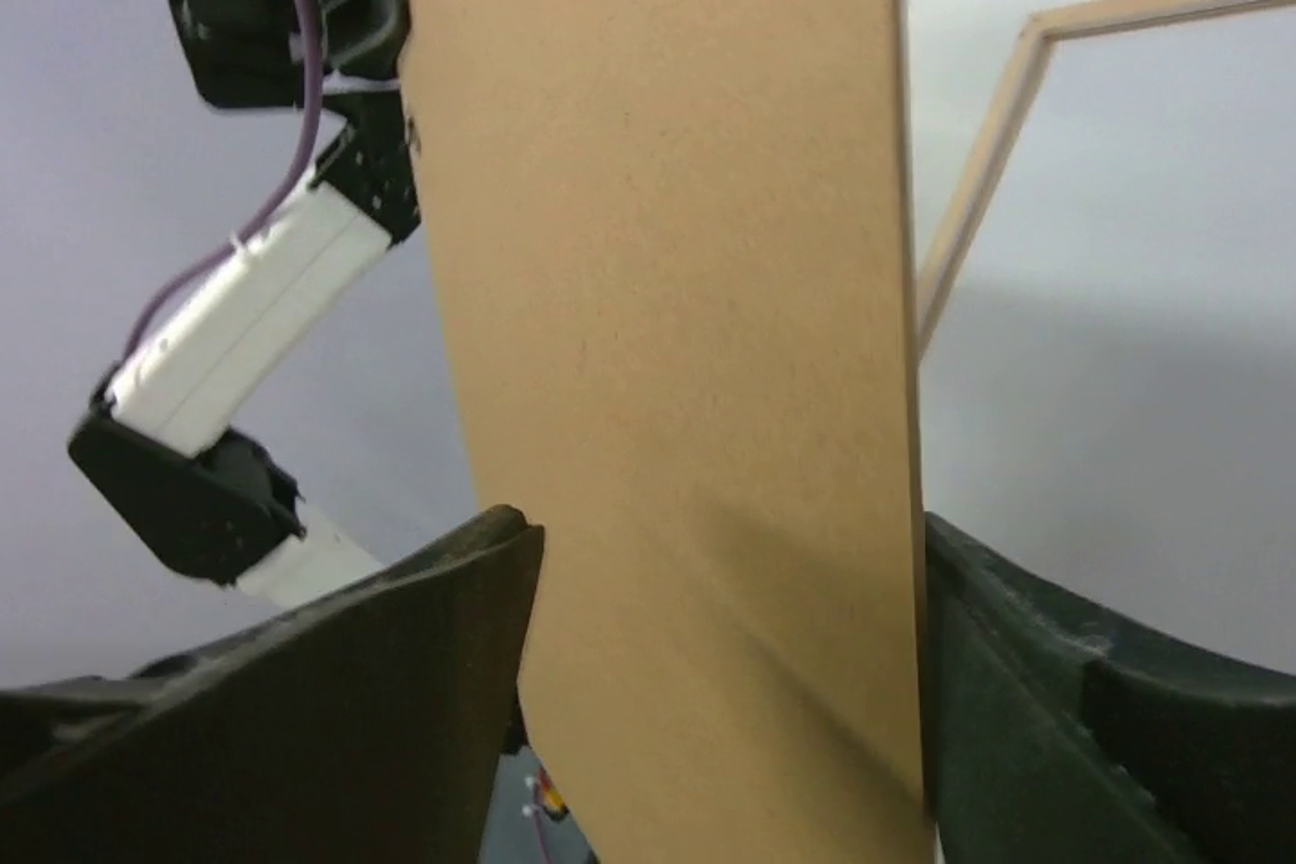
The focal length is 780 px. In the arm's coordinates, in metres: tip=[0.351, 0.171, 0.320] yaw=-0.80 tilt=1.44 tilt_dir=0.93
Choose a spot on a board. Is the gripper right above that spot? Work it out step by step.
Board: at (688, 360)
Going straight down, the gripper lands at: (728, 532)
Offset right in the image ≈ 0.005 m (measured in the arm's xy plane; from this camera angle, the point appears left of the landing spot)
Offset up in the image ≈ 0.031 m
Image right, in the arm's axes = (cos(yaw), sin(yaw)) = (cos(-0.80), sin(-0.80)) = (0.697, -0.717)
Image up, in the arm's axes = (-sin(yaw), cos(yaw)) = (0.717, 0.697)
Move = offset right * image right + offset up * image up = 0.005 * (0.697, -0.717) + 0.031 * (0.717, 0.697) = (0.026, 0.018) m
Target = tip + move = (0.351, 0.171) + (0.026, 0.018) = (0.377, 0.189) m
Distance to move = sqrt(0.026^2 + 0.018^2) = 0.032 m
Lined up (within 0.02 m)? 0.032 >= 0.02, so no
